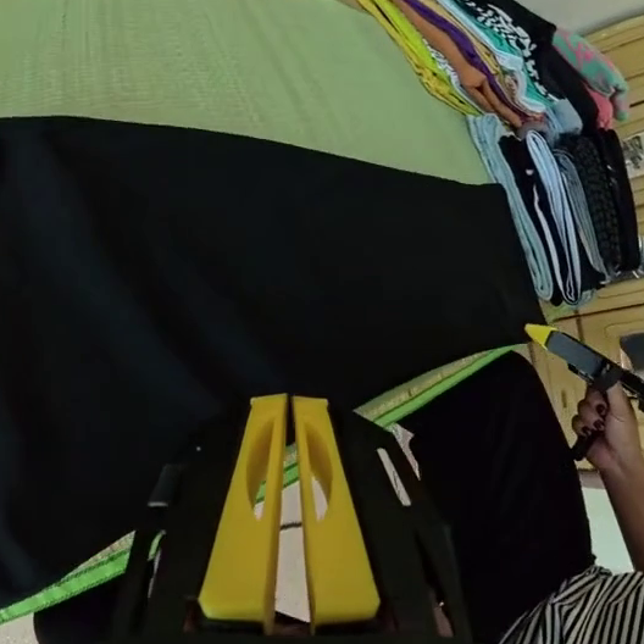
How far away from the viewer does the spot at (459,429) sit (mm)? 464 mm or so.
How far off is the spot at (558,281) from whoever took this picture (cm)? The spot at (558,281) sits about 58.0 cm away.
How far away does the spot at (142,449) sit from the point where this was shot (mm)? That's 188 mm.
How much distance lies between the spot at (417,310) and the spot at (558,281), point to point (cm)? About 40.5 cm, straight-line.
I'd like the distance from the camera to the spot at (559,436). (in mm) It's about 421 mm away.
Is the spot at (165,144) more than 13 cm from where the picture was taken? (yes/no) yes
